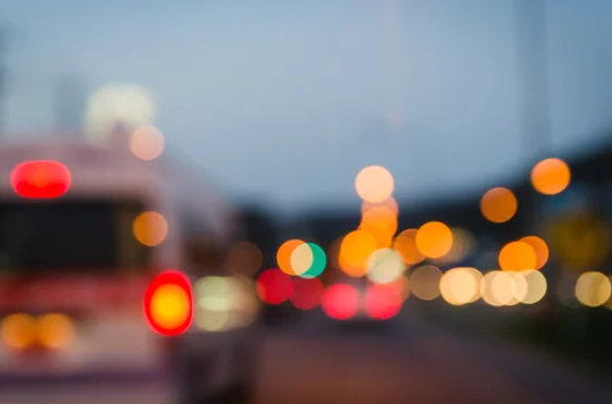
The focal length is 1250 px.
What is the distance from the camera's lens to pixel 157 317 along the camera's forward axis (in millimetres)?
9255

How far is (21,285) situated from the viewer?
9.35 m

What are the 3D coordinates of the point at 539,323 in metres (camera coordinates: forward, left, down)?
(32.23, -6.03, 3.15)

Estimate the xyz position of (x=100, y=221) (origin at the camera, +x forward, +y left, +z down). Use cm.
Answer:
(944, 156, 15)

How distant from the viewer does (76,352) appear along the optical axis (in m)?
9.21

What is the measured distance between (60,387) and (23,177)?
163cm

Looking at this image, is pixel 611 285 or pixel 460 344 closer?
pixel 460 344

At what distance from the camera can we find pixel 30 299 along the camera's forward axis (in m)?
9.31

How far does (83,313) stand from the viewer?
30.4ft

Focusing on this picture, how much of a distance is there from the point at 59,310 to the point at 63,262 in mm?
388

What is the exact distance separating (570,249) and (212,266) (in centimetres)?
1481

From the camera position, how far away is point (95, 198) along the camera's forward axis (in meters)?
9.49

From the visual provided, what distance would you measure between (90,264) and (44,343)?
67 centimetres

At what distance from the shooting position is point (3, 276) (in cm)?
943

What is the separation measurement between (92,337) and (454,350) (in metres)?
17.3

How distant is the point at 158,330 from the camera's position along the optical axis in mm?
9231

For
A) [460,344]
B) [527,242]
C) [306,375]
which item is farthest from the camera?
[527,242]

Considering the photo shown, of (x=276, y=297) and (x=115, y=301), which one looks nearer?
(x=115, y=301)

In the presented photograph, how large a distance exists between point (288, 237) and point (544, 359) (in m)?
49.5

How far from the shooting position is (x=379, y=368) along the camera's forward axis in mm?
20584

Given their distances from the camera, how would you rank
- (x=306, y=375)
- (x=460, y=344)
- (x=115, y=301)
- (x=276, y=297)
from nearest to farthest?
(x=115, y=301) < (x=306, y=375) < (x=460, y=344) < (x=276, y=297)

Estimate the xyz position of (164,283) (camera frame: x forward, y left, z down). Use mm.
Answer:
(9312, 1059, 606)

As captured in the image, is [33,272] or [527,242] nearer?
[33,272]
